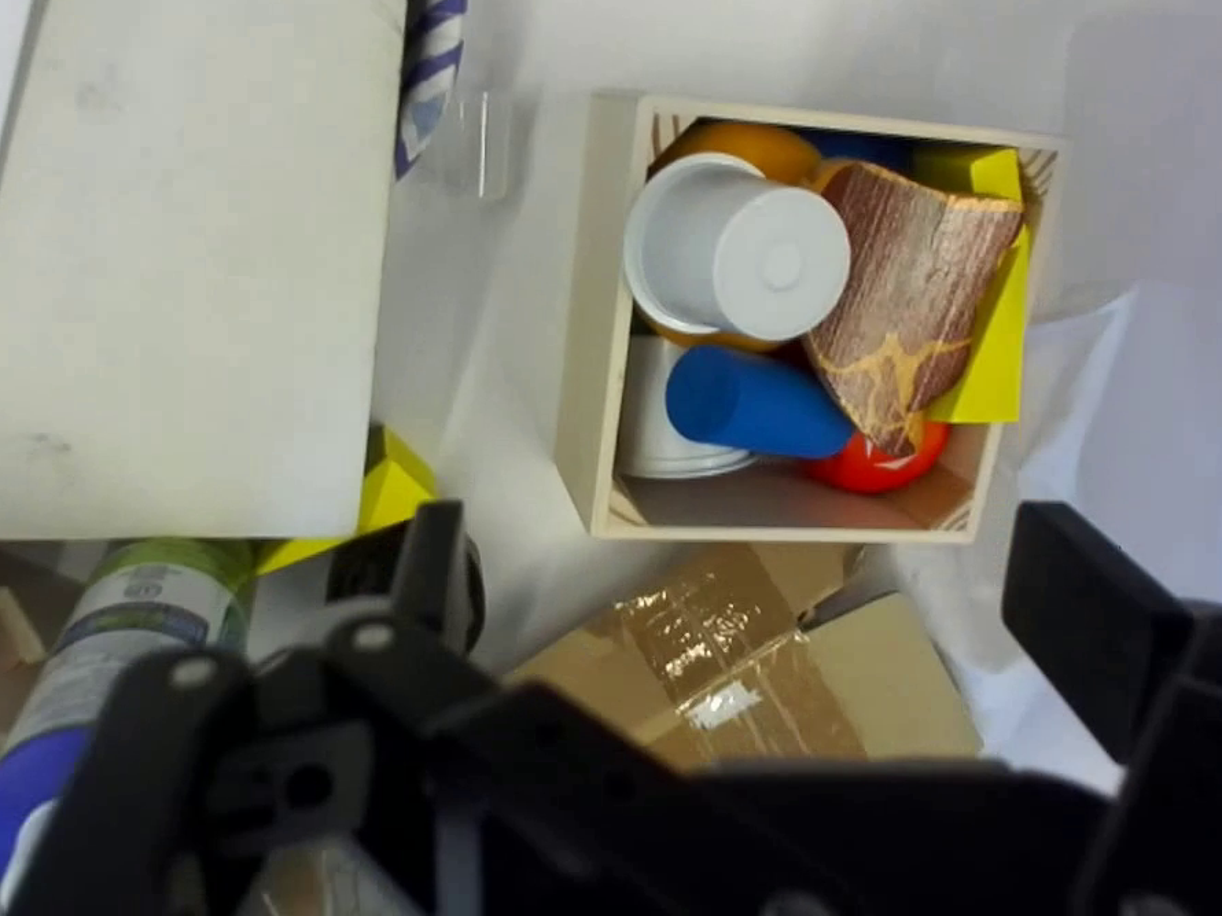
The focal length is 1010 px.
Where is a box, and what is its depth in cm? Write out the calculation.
Location: (691, 666)
Edges: (520, 666), (931, 646)
Size in the image = sqrt((931 - 520)**2 + (666 - 646)**2) = 411 px
True size ~ 16.6 cm
Distance from the camera = focal length * true size / size in the image = 1010 * 16.6 / 411 = 40.8 cm
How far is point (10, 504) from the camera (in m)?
0.288
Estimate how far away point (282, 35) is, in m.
0.252
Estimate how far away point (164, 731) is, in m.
0.098
